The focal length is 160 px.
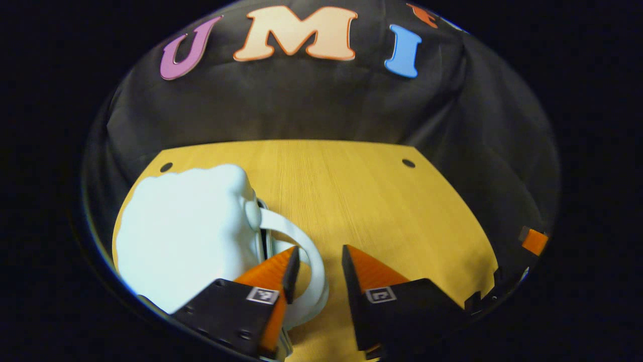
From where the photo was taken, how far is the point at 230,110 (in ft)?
1.33

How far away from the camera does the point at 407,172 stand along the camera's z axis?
46.0 centimetres

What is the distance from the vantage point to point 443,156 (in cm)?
55.8

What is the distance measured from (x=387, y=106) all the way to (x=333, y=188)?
1.359 feet

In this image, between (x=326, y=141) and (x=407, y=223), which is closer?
(x=407, y=223)

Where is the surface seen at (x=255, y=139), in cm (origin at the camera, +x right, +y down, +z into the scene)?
(-22.9, -17.9, 50.6)

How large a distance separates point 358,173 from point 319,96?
0.30m

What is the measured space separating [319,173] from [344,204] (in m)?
0.12

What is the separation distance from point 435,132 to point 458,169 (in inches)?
9.75

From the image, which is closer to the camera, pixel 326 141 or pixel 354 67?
pixel 354 67

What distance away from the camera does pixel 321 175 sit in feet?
1.32

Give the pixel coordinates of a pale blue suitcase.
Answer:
(186,236)

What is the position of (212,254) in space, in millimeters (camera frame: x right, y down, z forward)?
(-88, 64, 97)

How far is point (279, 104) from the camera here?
16.92 inches

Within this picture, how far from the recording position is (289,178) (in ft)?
1.25

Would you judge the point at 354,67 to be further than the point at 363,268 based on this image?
Yes

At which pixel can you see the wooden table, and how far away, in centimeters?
[361, 196], 35.7 centimeters

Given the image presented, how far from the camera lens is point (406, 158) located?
1.764ft

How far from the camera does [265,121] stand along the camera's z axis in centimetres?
46.6
